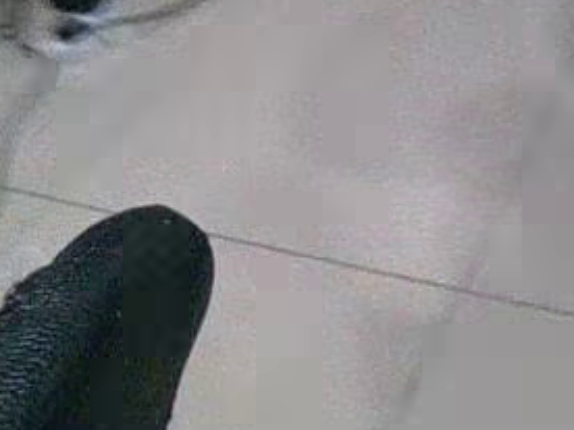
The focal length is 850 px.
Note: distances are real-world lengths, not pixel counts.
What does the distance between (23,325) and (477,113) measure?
91.6cm

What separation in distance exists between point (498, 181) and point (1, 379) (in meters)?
0.835

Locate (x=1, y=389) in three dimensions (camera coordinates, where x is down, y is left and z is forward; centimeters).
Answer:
(1.3, 2.1, 6.7)

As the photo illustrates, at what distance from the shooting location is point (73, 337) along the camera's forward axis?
0.072m

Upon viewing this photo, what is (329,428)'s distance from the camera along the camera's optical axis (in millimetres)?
733

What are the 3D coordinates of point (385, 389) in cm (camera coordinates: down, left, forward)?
(15.2, -8.8, 74.4)

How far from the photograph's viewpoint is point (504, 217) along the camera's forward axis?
0.834 m

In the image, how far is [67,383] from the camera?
0.224 ft

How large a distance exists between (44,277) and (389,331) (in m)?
0.723

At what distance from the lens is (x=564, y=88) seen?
934mm

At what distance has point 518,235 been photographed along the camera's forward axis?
2.663 ft

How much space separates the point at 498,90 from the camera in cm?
96.5

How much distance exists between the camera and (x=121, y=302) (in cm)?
7.8

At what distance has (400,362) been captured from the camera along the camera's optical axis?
75.8cm

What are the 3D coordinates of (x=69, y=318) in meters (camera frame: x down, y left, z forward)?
(0.008, 0.017, 0.073)
